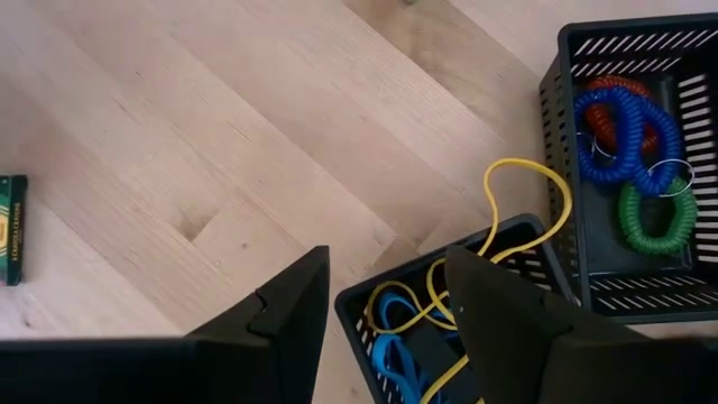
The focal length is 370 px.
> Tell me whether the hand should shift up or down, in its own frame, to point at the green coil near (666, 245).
down
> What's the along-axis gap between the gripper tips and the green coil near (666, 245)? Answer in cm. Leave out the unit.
10.3
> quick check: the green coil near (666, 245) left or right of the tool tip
right
